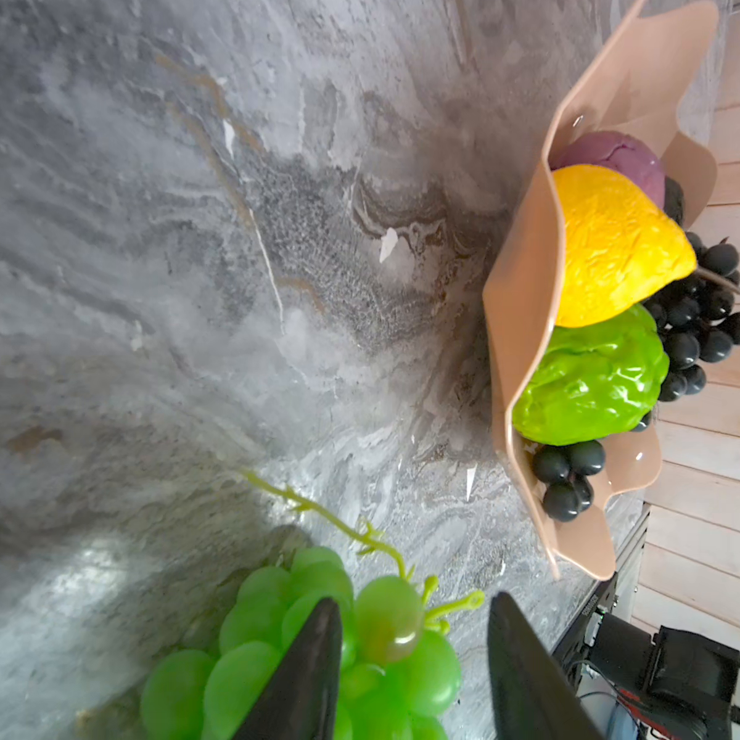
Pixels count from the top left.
Suppose a hand presses on the camera-view left side of the lemon and shoves it sideways; will the lemon go toward the gripper or away from the gripper? Away from the gripper.
Would packing the lemon away shrink the tally of items right of the gripper in the camera's view? Yes.
